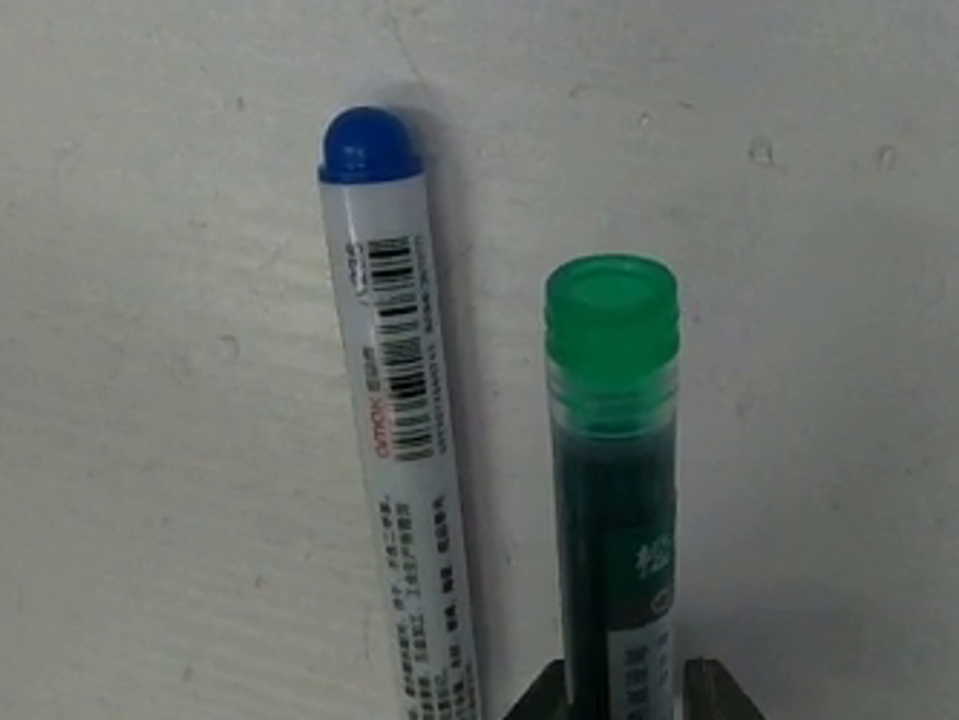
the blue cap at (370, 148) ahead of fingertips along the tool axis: 0.024 m.
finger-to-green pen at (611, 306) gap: 0.078 m.
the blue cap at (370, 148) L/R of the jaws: Left.
